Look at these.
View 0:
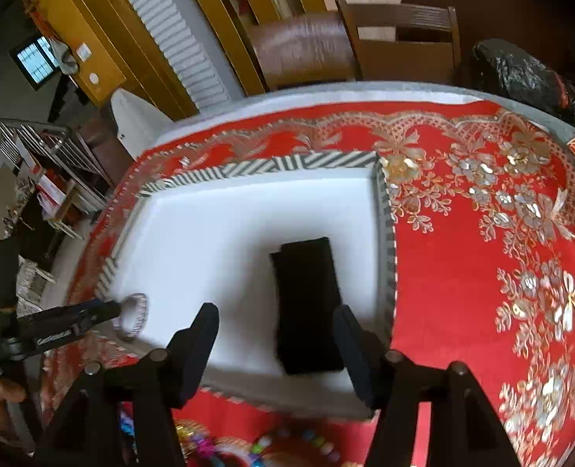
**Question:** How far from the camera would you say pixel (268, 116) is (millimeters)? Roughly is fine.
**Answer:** That's 386 mm.

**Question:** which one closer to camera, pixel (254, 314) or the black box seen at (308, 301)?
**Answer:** The black box seen at (308, 301) sits closer.

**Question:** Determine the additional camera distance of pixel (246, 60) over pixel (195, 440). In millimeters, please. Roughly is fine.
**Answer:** Pixel (246, 60) is farther by 631 mm.

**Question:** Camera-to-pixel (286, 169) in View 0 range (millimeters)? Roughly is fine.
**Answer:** It's 259 mm away.

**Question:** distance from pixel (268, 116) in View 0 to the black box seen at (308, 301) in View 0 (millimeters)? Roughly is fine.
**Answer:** 340 mm or so.

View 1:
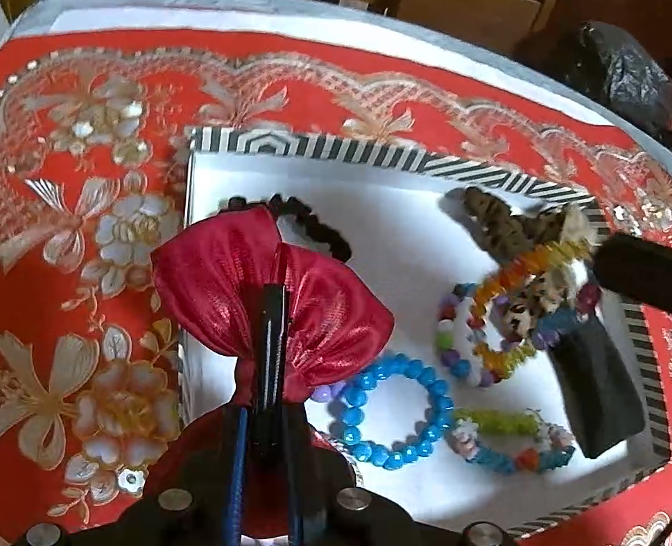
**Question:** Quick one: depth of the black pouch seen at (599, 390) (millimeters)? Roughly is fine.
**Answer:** Roughly 240 mm from the viewpoint.

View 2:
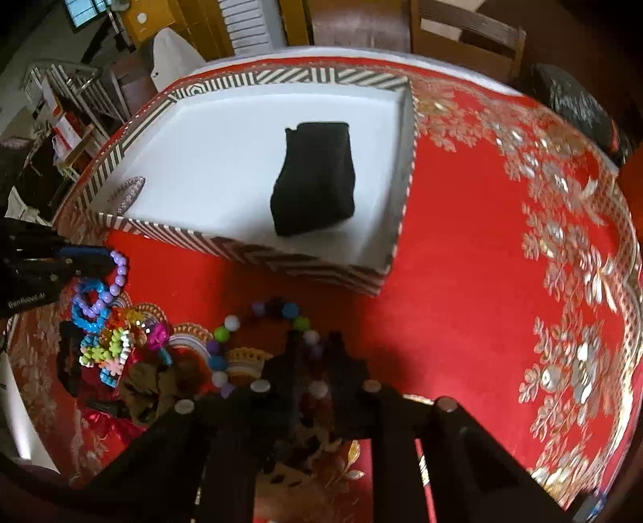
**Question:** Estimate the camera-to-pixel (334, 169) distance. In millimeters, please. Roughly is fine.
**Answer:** It's about 131 mm away.

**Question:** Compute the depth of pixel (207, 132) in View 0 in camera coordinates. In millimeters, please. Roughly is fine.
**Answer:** I'd say 425 mm.

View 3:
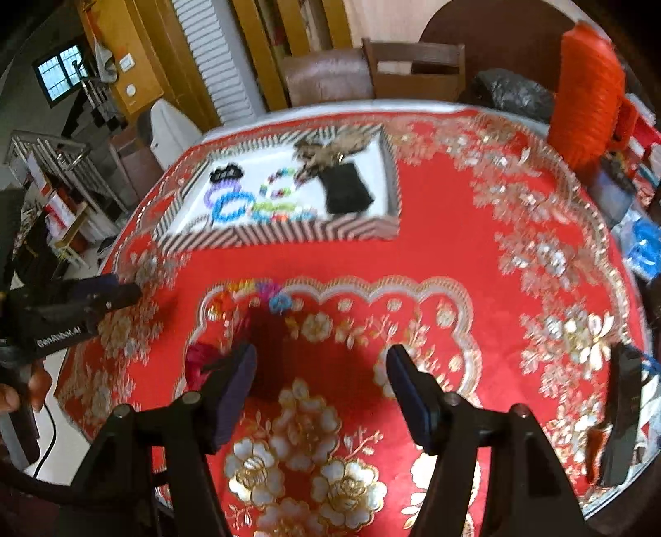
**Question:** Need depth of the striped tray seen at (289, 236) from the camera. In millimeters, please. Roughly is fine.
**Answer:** 274 mm from the camera.

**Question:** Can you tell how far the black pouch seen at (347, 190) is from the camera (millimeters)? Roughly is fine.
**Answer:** 269 mm.

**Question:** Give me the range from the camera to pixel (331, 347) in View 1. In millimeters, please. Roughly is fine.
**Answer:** The depth is 135 mm.

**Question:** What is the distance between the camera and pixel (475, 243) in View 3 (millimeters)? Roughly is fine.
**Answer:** Roughly 236 mm from the viewpoint.

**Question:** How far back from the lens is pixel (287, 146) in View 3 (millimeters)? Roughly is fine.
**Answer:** 400 mm.

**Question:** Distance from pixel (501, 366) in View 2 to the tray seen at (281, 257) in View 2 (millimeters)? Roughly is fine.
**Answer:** They're about 146 mm apart.

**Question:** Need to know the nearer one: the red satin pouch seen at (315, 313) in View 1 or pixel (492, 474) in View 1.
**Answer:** That would be the red satin pouch seen at (315, 313) in View 1.

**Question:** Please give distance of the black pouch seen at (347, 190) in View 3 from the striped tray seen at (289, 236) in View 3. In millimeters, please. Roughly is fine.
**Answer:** Around 83 mm.

